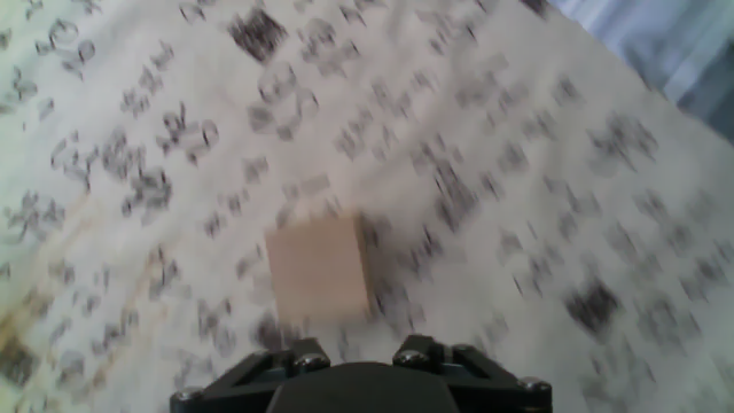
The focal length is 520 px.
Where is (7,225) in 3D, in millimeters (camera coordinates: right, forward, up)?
(-235, 337, -15)

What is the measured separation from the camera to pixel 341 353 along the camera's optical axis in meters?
0.310

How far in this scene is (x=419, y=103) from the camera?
30.3 cm

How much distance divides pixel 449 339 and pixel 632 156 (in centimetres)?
14.5

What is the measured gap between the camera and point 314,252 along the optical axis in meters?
0.266

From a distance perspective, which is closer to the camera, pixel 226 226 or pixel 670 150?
pixel 670 150

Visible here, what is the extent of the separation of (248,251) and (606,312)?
0.210m

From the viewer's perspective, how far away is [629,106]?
11.32 inches

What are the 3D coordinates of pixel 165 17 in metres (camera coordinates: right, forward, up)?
(-0.127, 0.324, 0.115)

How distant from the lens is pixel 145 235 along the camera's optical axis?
12.80 inches

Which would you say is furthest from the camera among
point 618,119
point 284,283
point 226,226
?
point 226,226

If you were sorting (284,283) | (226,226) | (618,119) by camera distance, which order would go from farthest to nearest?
(226,226) → (618,119) → (284,283)

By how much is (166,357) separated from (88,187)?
0.118 metres

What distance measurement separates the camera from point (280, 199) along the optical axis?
315 millimetres

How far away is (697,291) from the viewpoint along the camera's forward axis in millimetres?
284

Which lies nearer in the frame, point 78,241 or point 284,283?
point 284,283

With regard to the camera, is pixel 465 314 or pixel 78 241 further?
pixel 78 241

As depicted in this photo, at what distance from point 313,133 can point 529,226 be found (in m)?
0.137

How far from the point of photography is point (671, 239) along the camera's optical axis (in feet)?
0.937

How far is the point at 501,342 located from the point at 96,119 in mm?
283

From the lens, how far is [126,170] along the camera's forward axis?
0.326 metres

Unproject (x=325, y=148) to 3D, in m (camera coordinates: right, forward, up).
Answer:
(-0.027, 0.311, 0.032)

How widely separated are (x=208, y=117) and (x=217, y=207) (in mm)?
55
